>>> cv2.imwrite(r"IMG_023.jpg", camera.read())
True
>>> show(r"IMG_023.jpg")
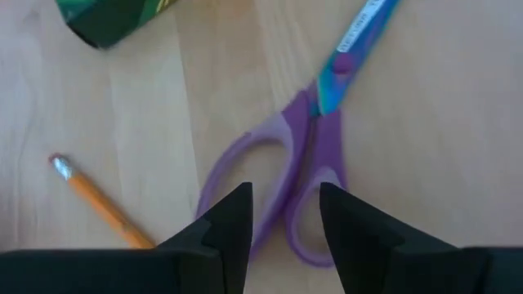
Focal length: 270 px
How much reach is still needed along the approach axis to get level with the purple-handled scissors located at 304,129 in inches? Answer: ~1.0 inches.
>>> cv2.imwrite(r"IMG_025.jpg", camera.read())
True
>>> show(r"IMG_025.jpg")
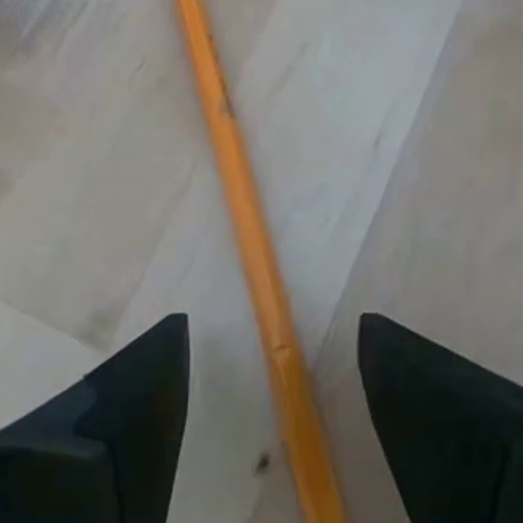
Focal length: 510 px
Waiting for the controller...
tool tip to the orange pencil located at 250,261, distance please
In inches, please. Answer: ~0.7 inches.
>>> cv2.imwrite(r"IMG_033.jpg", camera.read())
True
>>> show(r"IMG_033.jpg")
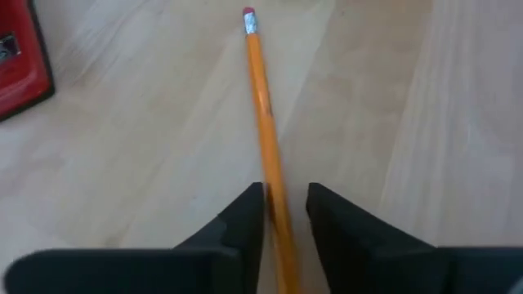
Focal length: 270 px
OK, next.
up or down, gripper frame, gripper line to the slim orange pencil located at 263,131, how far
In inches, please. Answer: Up: 1.0 inches.
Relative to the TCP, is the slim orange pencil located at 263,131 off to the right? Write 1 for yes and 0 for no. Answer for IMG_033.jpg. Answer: 0
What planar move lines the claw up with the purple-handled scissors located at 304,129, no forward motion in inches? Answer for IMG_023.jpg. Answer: Right: 0.4 inches, up: 0.8 inches.
